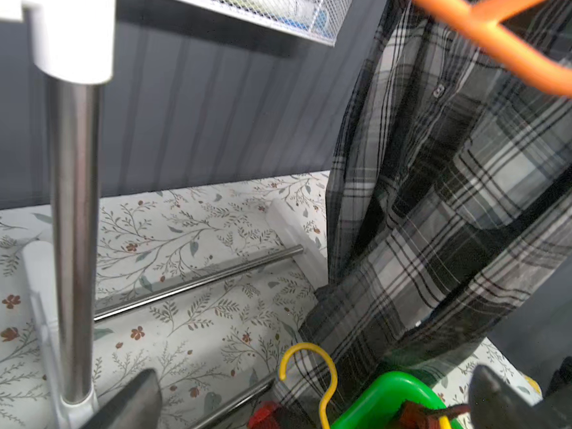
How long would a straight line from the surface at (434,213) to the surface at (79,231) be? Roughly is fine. about 0.26 meters
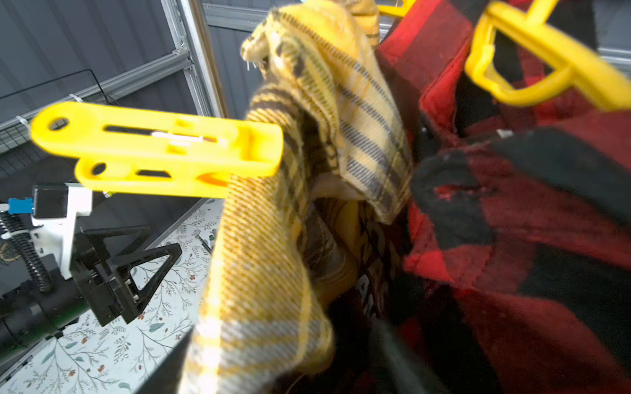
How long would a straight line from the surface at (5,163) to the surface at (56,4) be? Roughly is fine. about 0.28 meters
